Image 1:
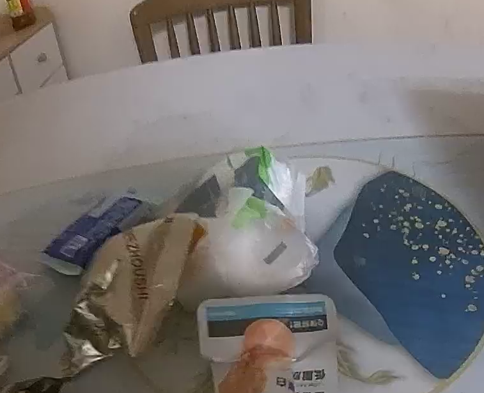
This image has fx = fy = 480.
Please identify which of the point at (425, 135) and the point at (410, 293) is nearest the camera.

point at (410, 293)

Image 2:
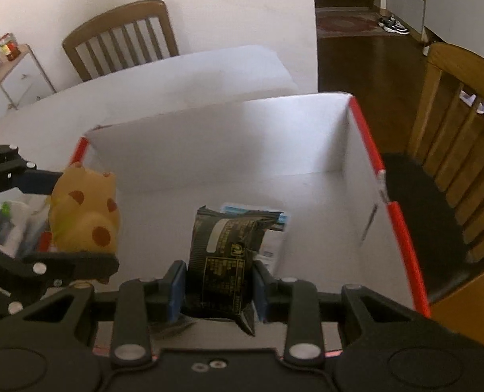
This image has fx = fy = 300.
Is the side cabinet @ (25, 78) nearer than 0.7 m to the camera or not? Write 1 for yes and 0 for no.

0

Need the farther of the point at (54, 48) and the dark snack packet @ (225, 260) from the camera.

point at (54, 48)

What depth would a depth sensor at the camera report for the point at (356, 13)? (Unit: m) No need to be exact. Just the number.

2.3

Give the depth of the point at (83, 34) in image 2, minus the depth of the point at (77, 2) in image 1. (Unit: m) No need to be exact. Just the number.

-0.3

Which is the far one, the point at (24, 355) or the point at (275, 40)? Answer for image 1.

point at (275, 40)

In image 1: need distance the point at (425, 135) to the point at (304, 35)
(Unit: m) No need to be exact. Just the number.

0.9

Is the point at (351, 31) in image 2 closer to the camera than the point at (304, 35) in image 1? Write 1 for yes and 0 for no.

0

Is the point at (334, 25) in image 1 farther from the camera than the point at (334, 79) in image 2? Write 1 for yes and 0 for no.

0

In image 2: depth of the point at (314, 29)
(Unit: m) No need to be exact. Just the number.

1.2

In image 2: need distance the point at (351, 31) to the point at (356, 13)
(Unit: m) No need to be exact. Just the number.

0.5

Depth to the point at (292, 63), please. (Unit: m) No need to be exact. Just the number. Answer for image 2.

1.3

